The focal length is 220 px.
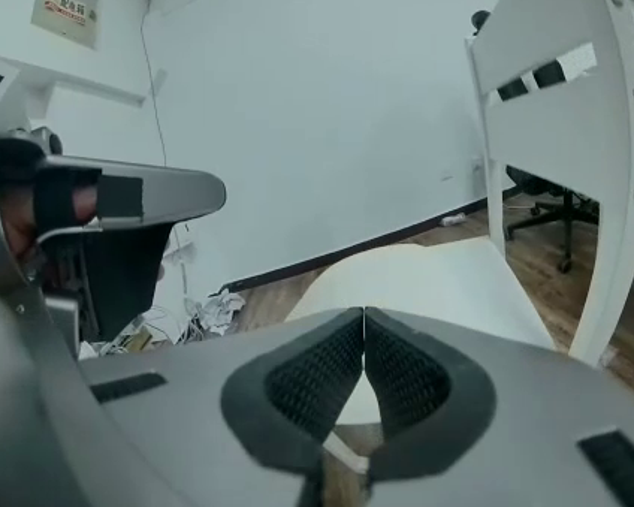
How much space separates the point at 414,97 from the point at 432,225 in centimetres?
83.8

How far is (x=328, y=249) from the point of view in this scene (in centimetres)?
145.8

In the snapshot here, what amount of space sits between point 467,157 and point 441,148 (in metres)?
0.204

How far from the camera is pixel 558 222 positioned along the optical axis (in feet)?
2.627

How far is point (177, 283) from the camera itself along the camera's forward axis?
123.7cm

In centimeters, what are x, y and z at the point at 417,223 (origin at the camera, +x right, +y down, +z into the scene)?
(65.0, -17.9, 136.1)

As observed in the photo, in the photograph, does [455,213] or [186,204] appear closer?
[186,204]

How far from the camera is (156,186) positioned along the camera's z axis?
0.342 feet

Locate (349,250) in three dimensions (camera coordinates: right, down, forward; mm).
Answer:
(203, -16, 1453)

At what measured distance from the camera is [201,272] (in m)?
1.561

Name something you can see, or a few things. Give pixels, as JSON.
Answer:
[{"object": "cushion", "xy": [410, 286]}]

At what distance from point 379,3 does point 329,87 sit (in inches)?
26.71

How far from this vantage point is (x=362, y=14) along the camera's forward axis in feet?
2.862

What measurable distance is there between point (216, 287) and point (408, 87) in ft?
6.026

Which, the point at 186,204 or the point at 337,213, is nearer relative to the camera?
the point at 186,204

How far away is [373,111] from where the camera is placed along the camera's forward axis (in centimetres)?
111.6

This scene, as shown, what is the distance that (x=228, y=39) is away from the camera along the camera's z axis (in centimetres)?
98.7
